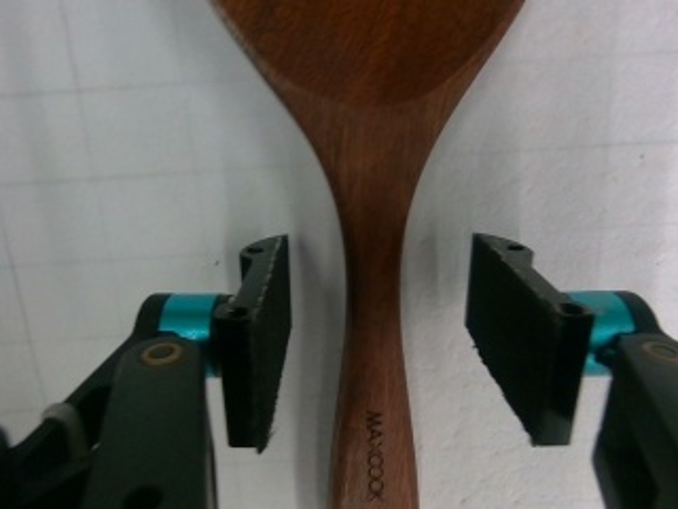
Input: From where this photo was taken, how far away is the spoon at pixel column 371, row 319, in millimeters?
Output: Approximately 93 millimeters.
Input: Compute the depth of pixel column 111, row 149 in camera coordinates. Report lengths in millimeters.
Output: Roughly 103 millimeters.
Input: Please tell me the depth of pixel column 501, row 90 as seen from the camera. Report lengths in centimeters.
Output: Somewhere near 10.3 centimeters.
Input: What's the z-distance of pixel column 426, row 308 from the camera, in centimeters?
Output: 11.4 centimeters, roughly.
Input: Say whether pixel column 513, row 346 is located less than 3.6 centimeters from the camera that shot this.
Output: no
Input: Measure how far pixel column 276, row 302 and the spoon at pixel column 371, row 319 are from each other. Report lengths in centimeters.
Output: About 2.1 centimeters, straight-line.
